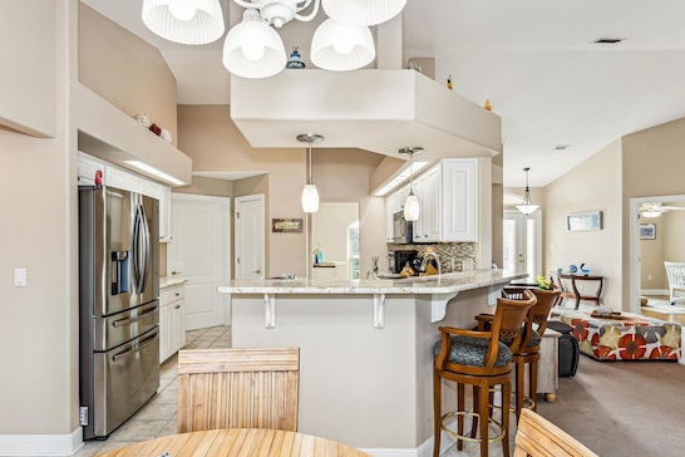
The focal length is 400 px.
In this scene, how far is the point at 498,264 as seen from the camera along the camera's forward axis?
5377mm

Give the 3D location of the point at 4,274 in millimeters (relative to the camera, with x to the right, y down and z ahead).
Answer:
(-2189, 297, 2452)

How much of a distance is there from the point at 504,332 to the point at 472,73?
3367 millimetres

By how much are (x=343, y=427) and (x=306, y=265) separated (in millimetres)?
3475

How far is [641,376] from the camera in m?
4.17

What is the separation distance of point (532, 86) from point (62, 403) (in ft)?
18.8

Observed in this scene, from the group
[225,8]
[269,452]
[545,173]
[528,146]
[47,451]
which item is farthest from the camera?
[545,173]

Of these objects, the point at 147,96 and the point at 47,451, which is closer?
the point at 47,451

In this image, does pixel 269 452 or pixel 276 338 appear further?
pixel 276 338

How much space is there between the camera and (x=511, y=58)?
4.44m

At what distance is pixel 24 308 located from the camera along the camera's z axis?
2.45m

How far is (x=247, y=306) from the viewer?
2414 mm

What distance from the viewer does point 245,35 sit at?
4.96 feet

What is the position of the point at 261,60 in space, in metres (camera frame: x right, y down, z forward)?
(-0.34, -0.69, 1.65)

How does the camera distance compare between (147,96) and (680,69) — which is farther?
(680,69)

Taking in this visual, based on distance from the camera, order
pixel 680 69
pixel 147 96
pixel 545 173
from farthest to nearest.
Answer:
pixel 545 173 → pixel 680 69 → pixel 147 96

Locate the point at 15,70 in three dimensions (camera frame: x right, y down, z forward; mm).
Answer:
(-1893, -909, 2239)

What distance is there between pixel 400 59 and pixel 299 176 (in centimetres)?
319

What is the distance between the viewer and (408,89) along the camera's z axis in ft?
8.65

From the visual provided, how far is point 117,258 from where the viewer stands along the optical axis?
276 centimetres

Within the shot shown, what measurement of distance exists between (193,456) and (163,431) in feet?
6.64

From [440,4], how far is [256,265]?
169 inches

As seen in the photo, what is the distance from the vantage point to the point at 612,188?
24.3ft
